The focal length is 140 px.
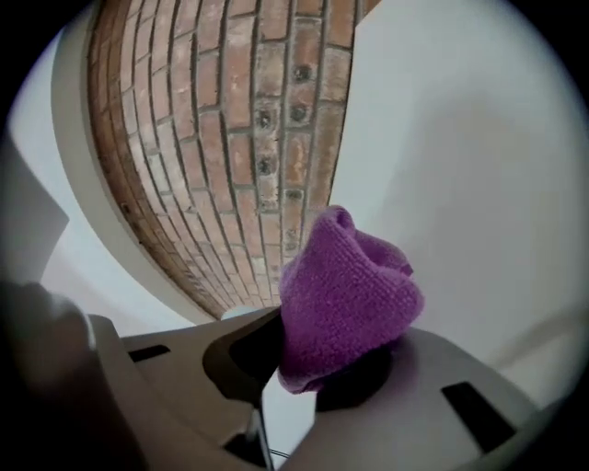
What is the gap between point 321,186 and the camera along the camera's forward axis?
12.30 inches

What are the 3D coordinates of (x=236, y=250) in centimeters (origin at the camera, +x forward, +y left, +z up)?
(44.6, 21.0, -4.4)

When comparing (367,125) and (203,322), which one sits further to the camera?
(203,322)

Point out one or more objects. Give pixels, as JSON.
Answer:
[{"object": "cloth", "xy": [346, 290]}]

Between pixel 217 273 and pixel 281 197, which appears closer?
pixel 281 197

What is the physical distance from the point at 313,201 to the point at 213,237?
328mm

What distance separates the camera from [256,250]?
0.45 m

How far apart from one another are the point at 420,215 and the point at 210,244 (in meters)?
0.52

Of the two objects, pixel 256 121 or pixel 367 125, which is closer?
pixel 367 125

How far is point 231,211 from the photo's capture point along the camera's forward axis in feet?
1.13

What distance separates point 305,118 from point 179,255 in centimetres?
61.7

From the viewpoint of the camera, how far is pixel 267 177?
292 millimetres

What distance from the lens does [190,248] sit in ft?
1.41

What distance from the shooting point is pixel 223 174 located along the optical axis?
0.28 m

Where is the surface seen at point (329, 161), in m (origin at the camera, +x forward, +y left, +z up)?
(0.274, -0.067, 0.165)

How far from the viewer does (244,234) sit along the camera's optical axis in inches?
15.72

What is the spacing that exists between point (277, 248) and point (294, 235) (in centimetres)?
7.9

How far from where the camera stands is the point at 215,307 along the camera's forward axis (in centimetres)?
80.9
